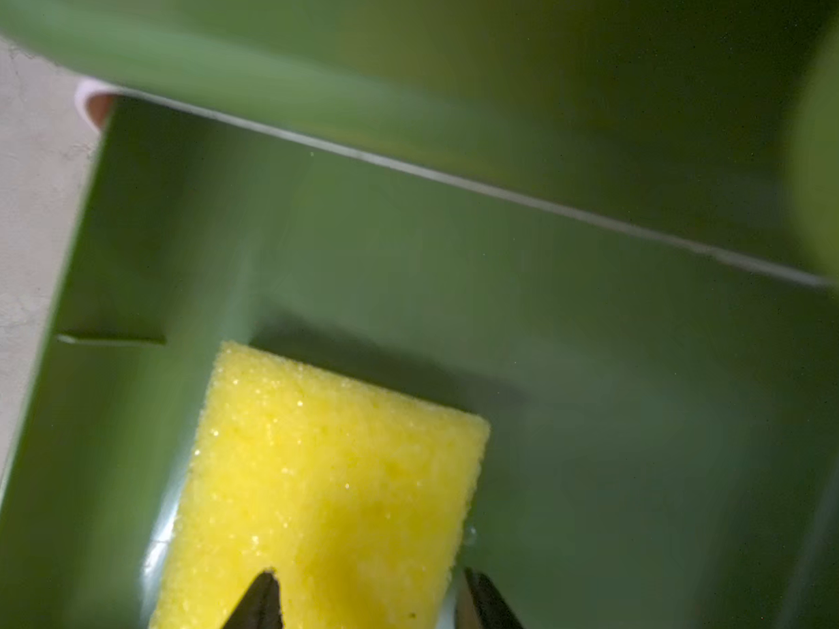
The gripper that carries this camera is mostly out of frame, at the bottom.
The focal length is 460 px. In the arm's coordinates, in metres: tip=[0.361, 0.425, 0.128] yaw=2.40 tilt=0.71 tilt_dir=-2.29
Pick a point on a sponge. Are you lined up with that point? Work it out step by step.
Sponge: pixel (326, 511)
Where the gripper would land if lowered vertically: (375, 589)
Error right in the image: about -0.013 m
Error up in the image: about 0.017 m
Image right, in the arm's axes = (cos(yaw), sin(yaw)) = (cos(2.40), sin(2.40)) = (-0.737, 0.675)
Image up, in the arm's axes = (-sin(yaw), cos(yaw)) = (-0.675, -0.737)
Move = error right * image right + error up * image up = -0.013 * (-0.737, 0.675) + 0.017 * (-0.675, -0.737) = (-0.002, -0.021) m
New position = tip + move = (0.361, 0.425) + (-0.002, -0.021) = (0.359, 0.404) m
Distance to move = sqrt((-0.002)^2 + (-0.021)^2) = 0.021 m
Lined up (within 0.02 m)? 0.021 >= 0.02, so no
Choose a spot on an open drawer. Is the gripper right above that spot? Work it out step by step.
Open drawer: pixel (65, 498)
Where the gripper would land if lowered vertically: (375, 589)
Error right in the image: about -0.077 m
Error up in the image: about 0.019 m
Image right, in the arm's axes = (cos(yaw), sin(yaw)) = (cos(2.40), sin(2.40)) = (-0.737, 0.675)
Image up, in the arm's axes = (-sin(yaw), cos(yaw)) = (-0.675, -0.737)
Move = error right * image right + error up * image up = -0.077 * (-0.737, 0.675) + 0.019 * (-0.675, -0.737) = (0.044, -0.066) m
New position = tip + move = (0.361, 0.425) + (0.044, -0.066) = (0.405, 0.359) m
Distance to move = sqrt(0.044^2 + (-0.066)^2) = 0.079 m
Lined up (within 0.02 m)? 0.079 >= 0.02, so no
